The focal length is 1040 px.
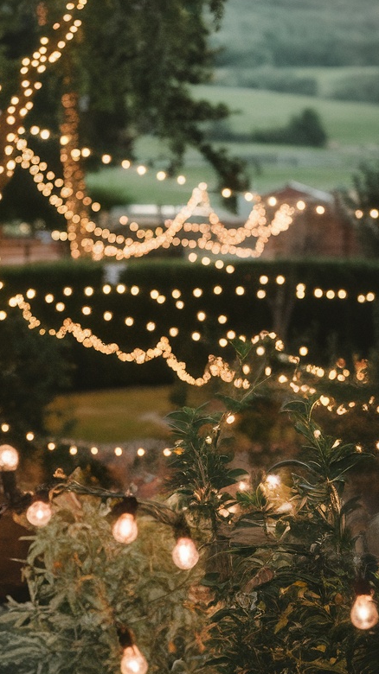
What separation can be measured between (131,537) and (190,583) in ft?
1.97

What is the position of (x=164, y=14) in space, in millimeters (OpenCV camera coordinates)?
(-176, -2321, 7384)

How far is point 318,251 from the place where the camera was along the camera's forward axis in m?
12.5

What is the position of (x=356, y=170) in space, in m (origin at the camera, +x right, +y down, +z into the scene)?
(2.26, -2.26, 14.07)

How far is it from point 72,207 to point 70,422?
489 cm

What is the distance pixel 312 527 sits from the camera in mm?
2983

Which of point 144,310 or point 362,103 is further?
point 362,103

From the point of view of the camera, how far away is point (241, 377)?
14.2 feet

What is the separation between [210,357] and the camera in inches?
232

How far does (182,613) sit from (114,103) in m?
11.2

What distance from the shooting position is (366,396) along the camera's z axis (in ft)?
24.2

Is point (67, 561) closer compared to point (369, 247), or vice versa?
point (67, 561)

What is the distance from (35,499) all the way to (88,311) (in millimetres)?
4692

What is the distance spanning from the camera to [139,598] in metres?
3.65

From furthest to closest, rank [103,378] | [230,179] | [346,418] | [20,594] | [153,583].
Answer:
[230,179] > [103,378] > [346,418] > [20,594] > [153,583]

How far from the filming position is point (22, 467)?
7231 mm

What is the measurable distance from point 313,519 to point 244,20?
39.2 ft

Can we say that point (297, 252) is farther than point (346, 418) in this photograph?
Yes

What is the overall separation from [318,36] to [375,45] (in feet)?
2.85

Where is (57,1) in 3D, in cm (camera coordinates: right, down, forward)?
(-84, -215, 656)

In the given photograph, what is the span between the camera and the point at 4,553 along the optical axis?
6.22m

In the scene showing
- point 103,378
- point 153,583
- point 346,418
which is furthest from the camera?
point 103,378

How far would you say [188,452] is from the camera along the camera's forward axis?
313 centimetres
